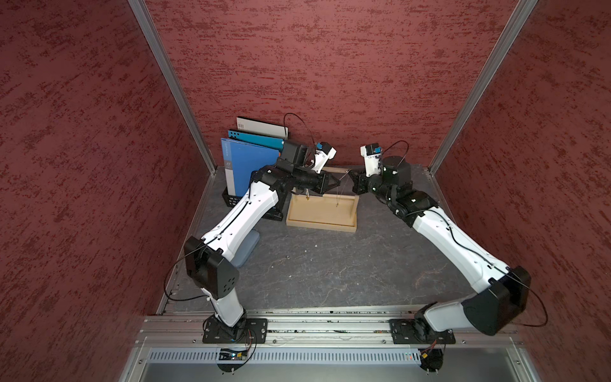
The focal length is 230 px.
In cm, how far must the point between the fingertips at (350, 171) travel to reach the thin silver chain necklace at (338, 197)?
19.3
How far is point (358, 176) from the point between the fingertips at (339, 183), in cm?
9.5
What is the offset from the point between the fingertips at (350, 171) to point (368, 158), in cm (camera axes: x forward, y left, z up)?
-9.8, -3.8, 3.2
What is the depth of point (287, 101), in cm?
97.0
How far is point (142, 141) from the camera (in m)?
0.75
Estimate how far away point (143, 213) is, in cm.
76.0
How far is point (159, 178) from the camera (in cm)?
84.2
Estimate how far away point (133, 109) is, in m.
0.72
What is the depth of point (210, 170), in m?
1.25
